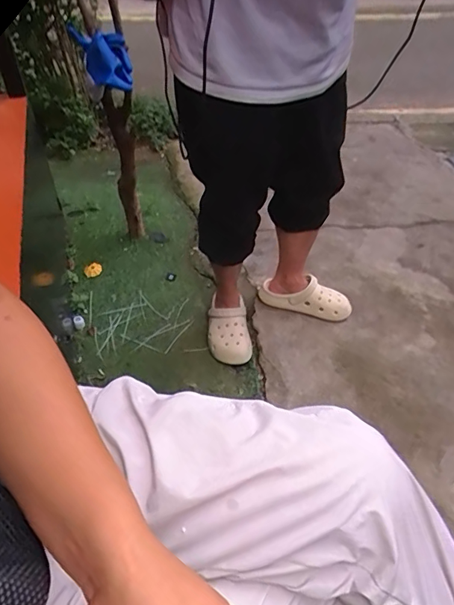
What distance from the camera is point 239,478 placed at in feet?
1.238

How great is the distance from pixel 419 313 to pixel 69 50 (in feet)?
6.459

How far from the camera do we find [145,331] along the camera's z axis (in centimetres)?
134.4

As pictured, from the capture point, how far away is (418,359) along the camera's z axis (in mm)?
1262

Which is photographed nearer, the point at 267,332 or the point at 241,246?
the point at 241,246

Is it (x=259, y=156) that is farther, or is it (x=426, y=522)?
(x=259, y=156)

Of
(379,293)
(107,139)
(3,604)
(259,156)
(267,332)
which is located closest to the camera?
(3,604)

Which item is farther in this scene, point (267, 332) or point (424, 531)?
point (267, 332)

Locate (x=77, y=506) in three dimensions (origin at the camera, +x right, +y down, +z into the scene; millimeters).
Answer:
(-88, 121, 275)

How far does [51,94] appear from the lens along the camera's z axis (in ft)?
7.205

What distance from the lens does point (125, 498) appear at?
278 mm

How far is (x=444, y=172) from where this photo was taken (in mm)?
2313

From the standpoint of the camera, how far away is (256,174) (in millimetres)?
944

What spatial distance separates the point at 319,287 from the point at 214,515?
1042 millimetres

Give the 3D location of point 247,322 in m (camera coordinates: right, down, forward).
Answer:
(0.059, 0.058, 1.362)

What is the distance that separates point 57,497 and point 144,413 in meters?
0.139

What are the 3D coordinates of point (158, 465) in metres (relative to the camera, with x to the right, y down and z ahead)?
(-0.056, 0.135, 0.381)

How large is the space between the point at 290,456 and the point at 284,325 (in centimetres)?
95.9

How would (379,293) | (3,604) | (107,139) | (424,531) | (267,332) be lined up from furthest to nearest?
(107,139), (379,293), (267,332), (424,531), (3,604)

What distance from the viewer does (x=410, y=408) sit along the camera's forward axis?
1.145m

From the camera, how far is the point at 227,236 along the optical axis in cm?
110.4

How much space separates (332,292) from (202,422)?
1.009 m

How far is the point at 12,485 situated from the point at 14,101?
1310 mm
